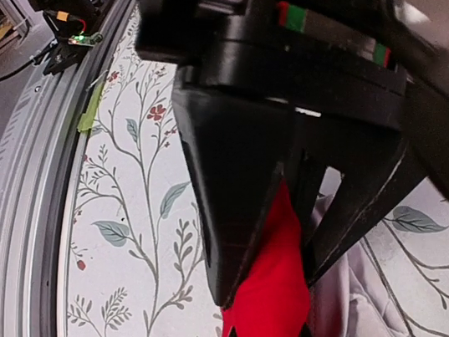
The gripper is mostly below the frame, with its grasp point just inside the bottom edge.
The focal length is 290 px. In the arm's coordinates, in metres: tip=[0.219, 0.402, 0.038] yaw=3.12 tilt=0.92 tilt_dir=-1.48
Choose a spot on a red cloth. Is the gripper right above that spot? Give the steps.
Red cloth: at (268, 313)
Spot straight below the gripper: (281, 333)
Error right in the picture ≈ 0.004 m
Error up in the picture ≈ 0.007 m
Picture right, in the arm's axes = (cos(yaw), sin(yaw)) = (cos(3.12), sin(3.12)) = (-1.000, 0.022)
Picture up, in the arm's axes = (-sin(yaw), cos(yaw)) = (-0.022, -1.000)
Move = error right × picture right + error up × picture up = 0.004 × (-1.000, 0.022) + 0.007 × (-0.022, -1.000) = (-0.004, -0.007) m
New position = tip + move = (0.219, 0.402) + (-0.004, -0.007) = (0.215, 0.395) m
Length of the move = √((-0.004)² + (-0.007)²) = 0.008 m
Lined up (within 0.02 m)? 0.008 < 0.02, so yes
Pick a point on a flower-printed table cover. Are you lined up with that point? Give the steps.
Flower-printed table cover: at (140, 320)
Spot straight below the gripper: (281, 333)
Error right in the picture ≈ -0.075 m
Error up in the picture ≈ 0.002 m
Picture right, in the arm's axes = (cos(yaw), sin(yaw)) = (cos(3.12), sin(3.12)) = (-1.000, 0.022)
Picture up, in the arm's axes = (-sin(yaw), cos(yaw)) = (-0.022, -1.000)
Move = error right × picture right + error up × picture up = -0.075 × (-1.000, 0.022) + 0.002 × (-0.022, -1.000) = (0.075, -0.004) m
New position = tip + move = (0.219, 0.402) + (0.075, -0.004) = (0.294, 0.398) m
Length of the move = √(0.075² + (-0.004)²) = 0.075 m
Lined up (within 0.02 m)? 0.075 ≥ 0.02, so no
